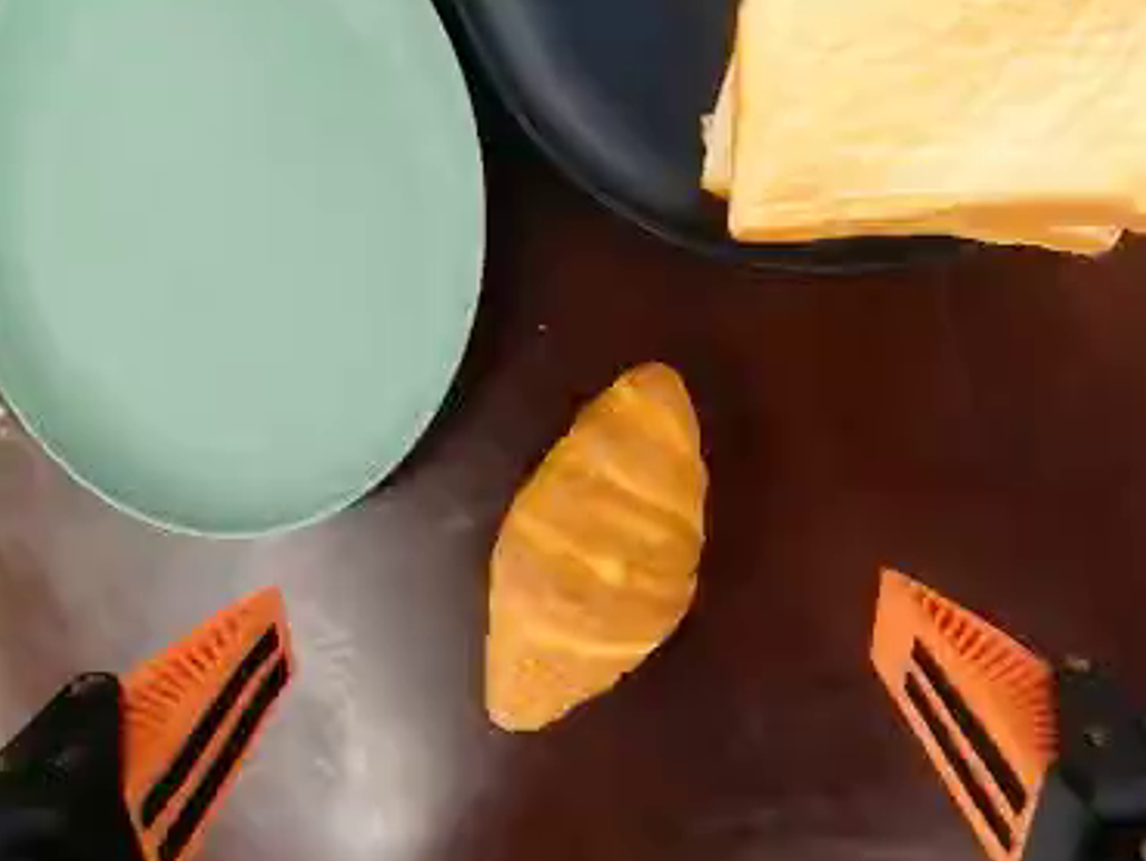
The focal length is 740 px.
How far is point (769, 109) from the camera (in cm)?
19.3
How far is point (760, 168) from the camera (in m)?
0.20
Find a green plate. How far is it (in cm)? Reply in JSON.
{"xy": [215, 156], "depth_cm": 29.1}
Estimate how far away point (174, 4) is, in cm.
28.2
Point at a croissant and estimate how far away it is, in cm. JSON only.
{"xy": [596, 565], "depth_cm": 23.3}
